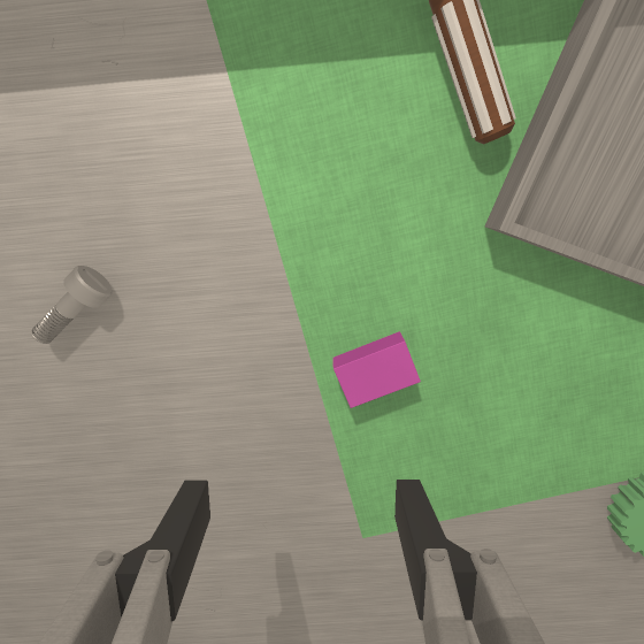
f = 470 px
Q: In terms of depth, which comes first from the camera: the block seen at <375, 369> or the screwdriver seen at <474, 68>?
[a] the block
[b] the screwdriver
A: b
Q: Could you check which is nearer to the camera, the point at <361, 473> or the bolt seen at <78, 296>?
[a] the point at <361, 473>
[b] the bolt seen at <78, 296>
A: b
Q: Report the depth value at the point at <296, 599>.
[a] 0.324 metres
[b] 0.610 metres
A: a
Q: Is the distance from the camera to the point at <390, 237> greater than the distance to the point at <345, 484>?
[a] No
[b] Yes
A: a
